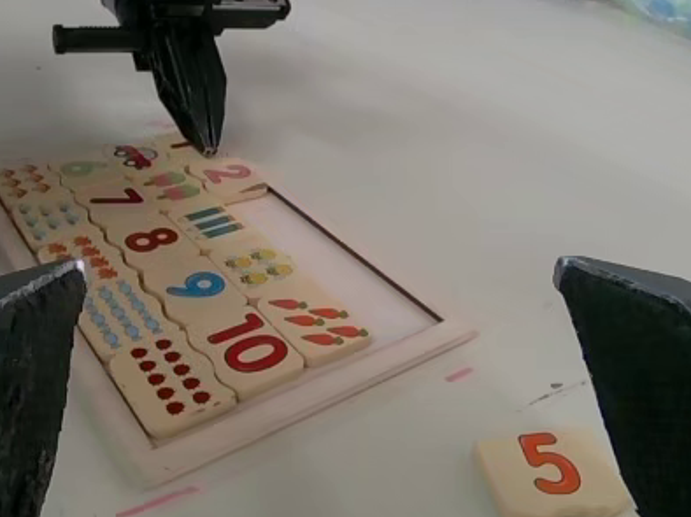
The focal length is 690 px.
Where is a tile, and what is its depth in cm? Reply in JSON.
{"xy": [169, 382], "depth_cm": 20.8}
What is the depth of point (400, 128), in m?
0.390
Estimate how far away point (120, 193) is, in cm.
30.6
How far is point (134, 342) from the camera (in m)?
0.223
